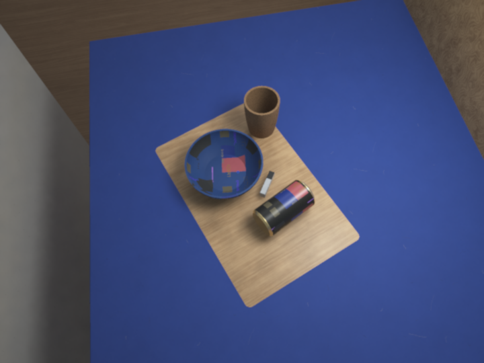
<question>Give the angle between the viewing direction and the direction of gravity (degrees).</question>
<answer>26°</answer>
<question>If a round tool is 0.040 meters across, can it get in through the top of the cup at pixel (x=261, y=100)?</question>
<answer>yes</answer>
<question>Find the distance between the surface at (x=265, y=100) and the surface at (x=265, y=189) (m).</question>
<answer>0.211 meters</answer>
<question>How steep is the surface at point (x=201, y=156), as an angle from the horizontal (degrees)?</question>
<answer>46°</answer>
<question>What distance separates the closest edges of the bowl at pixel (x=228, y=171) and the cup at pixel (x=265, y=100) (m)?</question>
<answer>0.027 meters</answer>
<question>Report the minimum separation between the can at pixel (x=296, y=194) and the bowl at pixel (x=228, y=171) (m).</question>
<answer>0.040 meters</answer>
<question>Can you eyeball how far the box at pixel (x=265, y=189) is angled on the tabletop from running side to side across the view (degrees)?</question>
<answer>67°</answer>
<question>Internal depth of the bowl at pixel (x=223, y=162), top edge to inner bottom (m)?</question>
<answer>0.049 meters</answer>
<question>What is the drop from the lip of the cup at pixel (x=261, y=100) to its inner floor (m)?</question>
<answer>0.102 meters</answer>
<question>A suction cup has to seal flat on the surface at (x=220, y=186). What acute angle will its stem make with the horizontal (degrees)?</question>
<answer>89°</answer>
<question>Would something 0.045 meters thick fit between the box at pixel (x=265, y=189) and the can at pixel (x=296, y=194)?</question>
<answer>no</answer>
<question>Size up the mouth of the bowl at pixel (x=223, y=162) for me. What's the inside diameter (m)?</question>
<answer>0.164 meters</answer>
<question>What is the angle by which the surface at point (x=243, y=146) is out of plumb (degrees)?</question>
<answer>38°</answer>
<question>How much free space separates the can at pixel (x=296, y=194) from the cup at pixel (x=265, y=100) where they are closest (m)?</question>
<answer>0.141 meters</answer>
